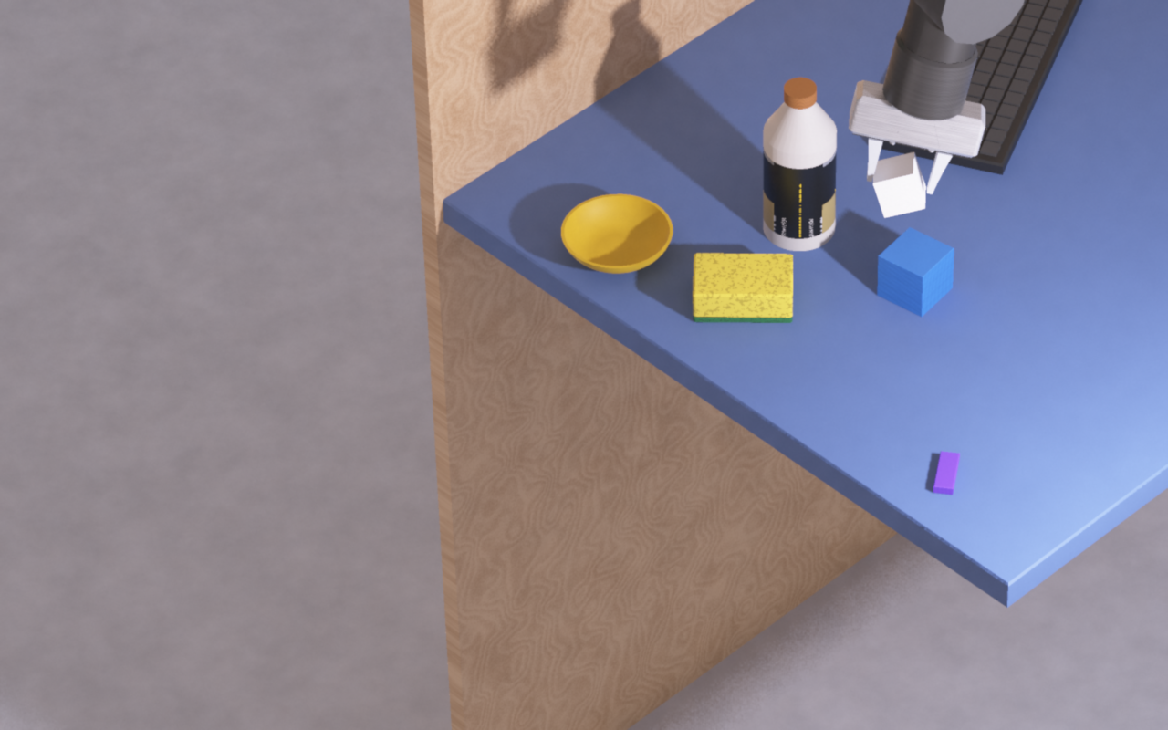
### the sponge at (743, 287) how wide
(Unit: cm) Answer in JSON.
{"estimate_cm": 9}

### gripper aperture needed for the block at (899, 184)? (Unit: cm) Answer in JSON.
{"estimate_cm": 4}

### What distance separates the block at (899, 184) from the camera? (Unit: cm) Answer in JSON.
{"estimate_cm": 445}

